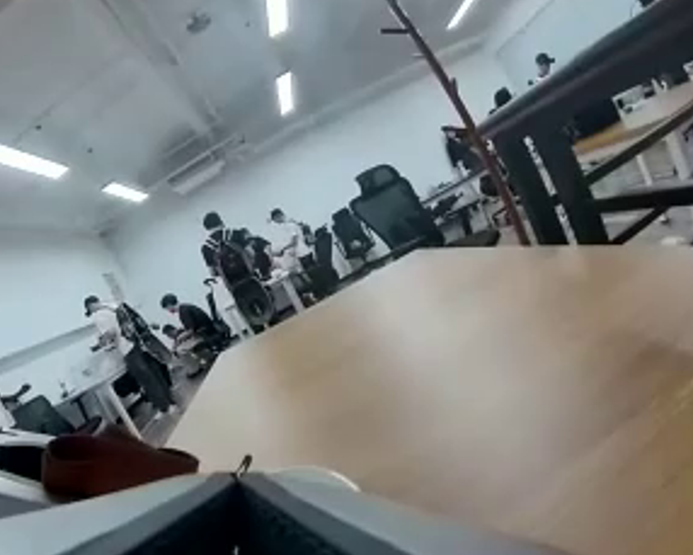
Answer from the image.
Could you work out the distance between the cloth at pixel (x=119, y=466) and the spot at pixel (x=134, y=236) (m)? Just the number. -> 6.04
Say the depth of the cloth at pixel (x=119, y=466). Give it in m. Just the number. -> 0.14
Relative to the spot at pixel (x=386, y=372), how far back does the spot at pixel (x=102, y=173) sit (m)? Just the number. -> 3.84
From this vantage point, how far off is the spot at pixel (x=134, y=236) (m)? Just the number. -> 5.18
